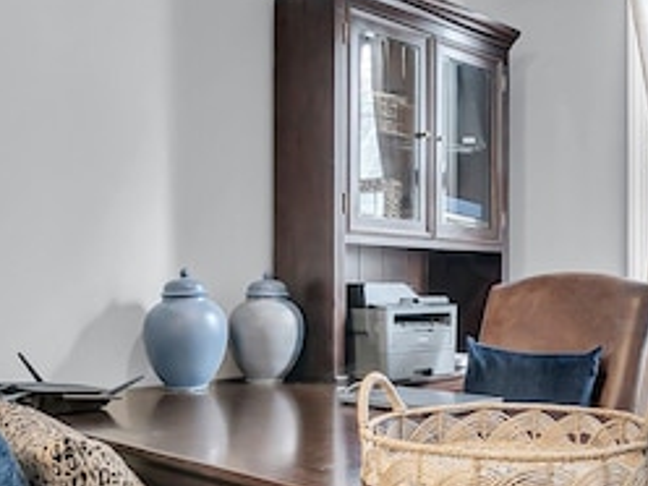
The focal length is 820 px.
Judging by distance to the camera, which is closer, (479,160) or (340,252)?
(340,252)

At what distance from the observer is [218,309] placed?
246cm

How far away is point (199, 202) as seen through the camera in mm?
2713

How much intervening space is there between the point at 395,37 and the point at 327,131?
47cm

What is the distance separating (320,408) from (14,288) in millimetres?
887

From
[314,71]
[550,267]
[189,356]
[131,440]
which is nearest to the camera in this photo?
[131,440]

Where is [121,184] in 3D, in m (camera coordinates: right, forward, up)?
(-0.58, 2.54, 0.16)

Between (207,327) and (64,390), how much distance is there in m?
0.47

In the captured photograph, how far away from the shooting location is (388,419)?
1.33m

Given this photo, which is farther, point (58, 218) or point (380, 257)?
point (380, 257)

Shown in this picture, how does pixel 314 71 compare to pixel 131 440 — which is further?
pixel 314 71

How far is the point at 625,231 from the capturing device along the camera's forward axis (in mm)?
3036

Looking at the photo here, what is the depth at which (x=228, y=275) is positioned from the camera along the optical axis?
109 inches

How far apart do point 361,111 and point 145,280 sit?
896 millimetres

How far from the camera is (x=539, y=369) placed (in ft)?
6.89

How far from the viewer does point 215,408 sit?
82.4 inches

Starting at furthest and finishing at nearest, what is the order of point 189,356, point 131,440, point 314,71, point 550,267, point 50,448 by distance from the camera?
point 550,267
point 314,71
point 189,356
point 131,440
point 50,448

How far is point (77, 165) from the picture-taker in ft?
8.04

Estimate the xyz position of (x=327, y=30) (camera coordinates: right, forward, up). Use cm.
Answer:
(3, 274, 68)

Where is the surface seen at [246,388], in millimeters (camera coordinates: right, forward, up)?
(-226, 2525, -447)

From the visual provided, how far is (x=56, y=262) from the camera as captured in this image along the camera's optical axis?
7.85 ft

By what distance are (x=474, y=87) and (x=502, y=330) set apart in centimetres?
113

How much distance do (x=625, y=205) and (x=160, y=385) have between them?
181 cm
